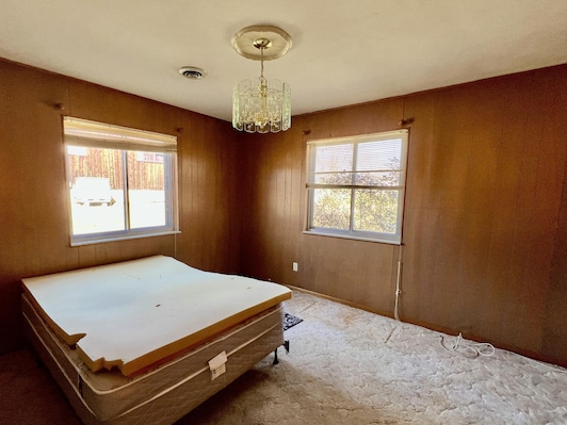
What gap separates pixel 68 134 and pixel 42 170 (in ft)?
1.36

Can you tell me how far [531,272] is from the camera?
2.41 metres

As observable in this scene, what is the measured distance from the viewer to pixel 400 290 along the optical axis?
3.00m

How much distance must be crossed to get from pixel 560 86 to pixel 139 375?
3.50 metres

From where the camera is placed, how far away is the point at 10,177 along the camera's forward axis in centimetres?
203

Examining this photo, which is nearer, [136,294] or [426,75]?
[136,294]

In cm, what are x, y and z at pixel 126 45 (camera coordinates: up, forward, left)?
(118, 186, 113)

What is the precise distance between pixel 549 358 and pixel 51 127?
4.69 metres

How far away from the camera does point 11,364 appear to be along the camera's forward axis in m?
1.88

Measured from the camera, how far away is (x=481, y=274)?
2607 millimetres

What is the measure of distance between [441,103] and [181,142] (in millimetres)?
2873

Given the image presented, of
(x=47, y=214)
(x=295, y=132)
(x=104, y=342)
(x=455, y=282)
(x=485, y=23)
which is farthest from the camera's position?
(x=295, y=132)

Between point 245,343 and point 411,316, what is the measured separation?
2.02 metres

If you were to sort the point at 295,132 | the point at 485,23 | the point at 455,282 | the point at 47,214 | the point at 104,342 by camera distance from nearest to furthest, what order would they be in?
the point at 104,342
the point at 485,23
the point at 47,214
the point at 455,282
the point at 295,132

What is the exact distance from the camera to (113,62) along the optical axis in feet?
6.91

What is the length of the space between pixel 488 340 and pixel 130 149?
4.01m

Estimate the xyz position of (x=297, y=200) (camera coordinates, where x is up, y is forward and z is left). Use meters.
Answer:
(0.14, 3.68, -0.17)

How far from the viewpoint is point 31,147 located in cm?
214

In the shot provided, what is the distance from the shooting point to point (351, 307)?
3.28 metres

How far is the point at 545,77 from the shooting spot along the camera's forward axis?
7.73 feet

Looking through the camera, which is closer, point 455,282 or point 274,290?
point 274,290

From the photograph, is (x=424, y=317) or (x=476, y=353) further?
(x=424, y=317)

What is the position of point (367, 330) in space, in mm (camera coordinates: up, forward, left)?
(-1209, 2740, -828)
